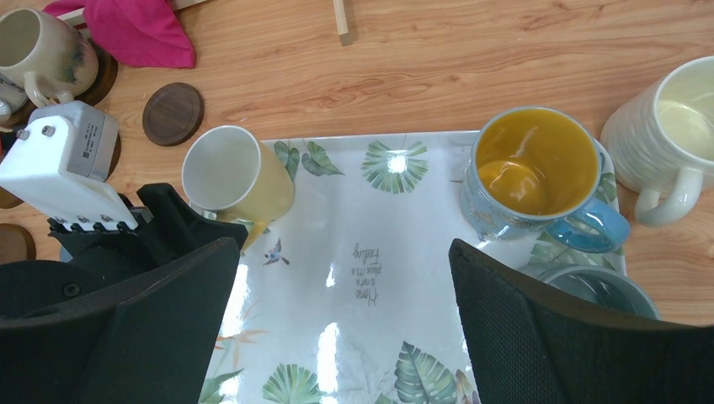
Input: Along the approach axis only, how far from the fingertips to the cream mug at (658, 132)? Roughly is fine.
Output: 14 centimeters
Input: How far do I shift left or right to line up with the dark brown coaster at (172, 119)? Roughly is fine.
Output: Left 23 centimeters
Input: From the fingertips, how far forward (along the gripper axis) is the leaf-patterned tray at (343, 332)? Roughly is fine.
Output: 5 centimeters
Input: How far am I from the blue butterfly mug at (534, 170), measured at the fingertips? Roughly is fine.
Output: 27 centimeters
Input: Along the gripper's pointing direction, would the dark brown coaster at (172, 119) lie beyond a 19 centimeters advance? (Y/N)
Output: Y
